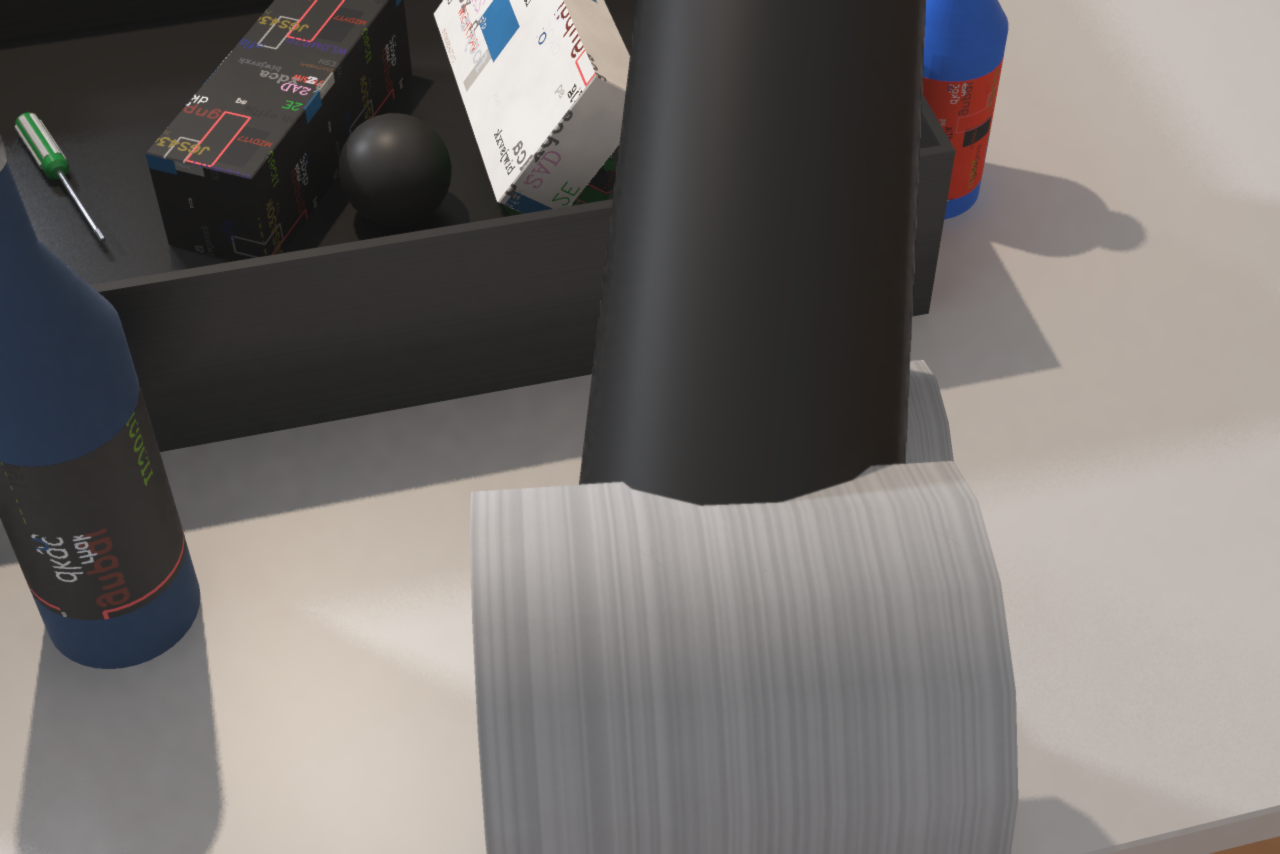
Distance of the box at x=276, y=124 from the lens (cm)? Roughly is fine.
104cm.
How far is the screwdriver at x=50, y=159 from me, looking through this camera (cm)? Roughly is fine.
111cm.
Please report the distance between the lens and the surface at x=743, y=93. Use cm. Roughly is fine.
44cm.
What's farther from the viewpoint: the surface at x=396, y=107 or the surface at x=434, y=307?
The surface at x=396, y=107.
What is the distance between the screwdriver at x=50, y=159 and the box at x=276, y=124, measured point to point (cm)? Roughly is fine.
17cm.
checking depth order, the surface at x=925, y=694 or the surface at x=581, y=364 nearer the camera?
The surface at x=925, y=694.
